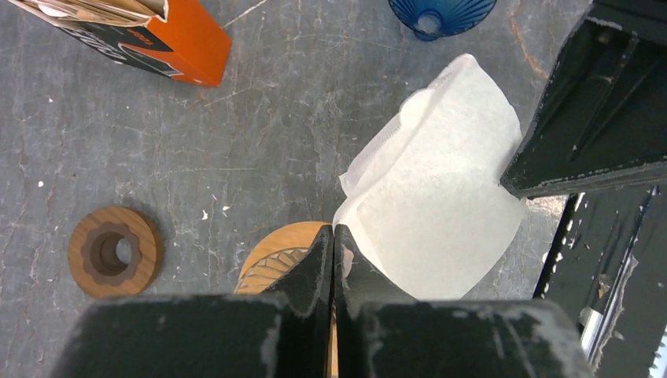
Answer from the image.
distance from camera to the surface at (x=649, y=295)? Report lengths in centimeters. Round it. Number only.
33

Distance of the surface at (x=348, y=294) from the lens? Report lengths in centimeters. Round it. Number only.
8

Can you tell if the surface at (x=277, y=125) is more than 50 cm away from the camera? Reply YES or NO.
NO.

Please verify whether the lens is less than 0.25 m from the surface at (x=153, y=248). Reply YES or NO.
NO.

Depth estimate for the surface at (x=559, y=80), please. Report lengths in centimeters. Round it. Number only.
14

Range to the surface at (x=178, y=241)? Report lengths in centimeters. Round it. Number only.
37

